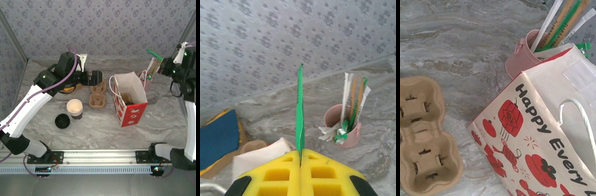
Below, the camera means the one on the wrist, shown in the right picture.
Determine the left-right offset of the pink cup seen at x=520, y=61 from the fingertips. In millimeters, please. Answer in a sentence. The horizontal offset in the image from the tool tip to the pink cup seen at x=520, y=61 is 55 mm right.
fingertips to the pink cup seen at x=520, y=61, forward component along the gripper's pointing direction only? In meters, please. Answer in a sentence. The axial distance from the jaws to the pink cup seen at x=520, y=61 is 0.429 m.
